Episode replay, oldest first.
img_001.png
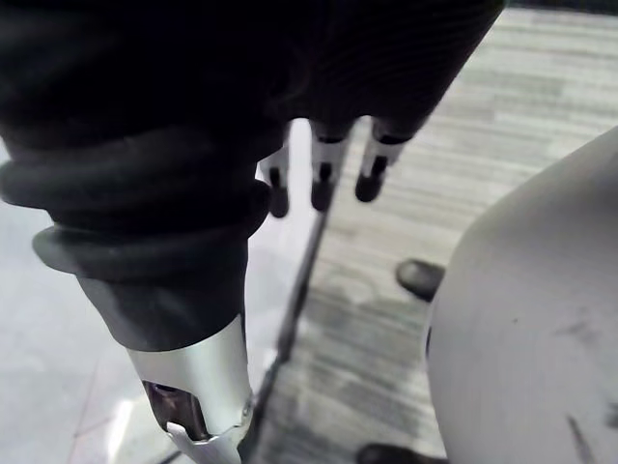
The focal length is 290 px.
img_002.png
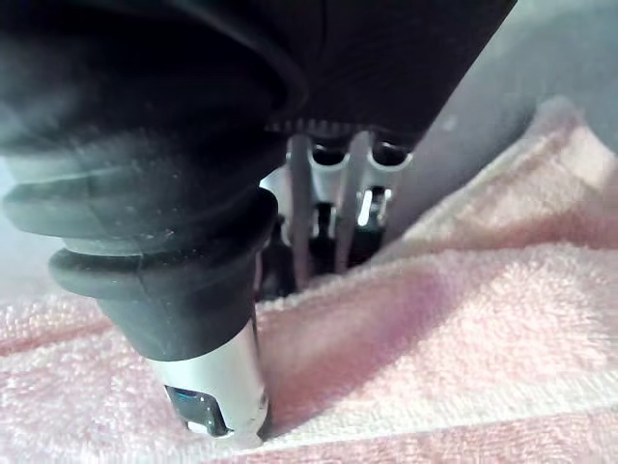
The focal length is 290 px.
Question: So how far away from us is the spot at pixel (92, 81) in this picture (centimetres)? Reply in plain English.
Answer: The depth is 3.5 cm.

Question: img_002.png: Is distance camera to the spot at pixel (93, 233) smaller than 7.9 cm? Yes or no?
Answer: yes

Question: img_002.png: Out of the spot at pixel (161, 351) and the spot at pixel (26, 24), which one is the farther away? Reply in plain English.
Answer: The spot at pixel (161, 351) is further away.

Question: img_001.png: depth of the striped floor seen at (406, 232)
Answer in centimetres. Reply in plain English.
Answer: 60.4 cm, roughly.

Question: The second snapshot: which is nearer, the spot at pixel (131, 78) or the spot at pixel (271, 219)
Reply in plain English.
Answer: It's the spot at pixel (131, 78).

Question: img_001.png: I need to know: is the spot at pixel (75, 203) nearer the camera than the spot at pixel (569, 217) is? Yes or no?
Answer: yes

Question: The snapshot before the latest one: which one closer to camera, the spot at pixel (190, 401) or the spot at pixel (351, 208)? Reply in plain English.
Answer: The spot at pixel (190, 401), I think.

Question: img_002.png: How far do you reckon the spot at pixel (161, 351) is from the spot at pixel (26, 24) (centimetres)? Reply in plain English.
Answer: That's roughly 6.1 cm.

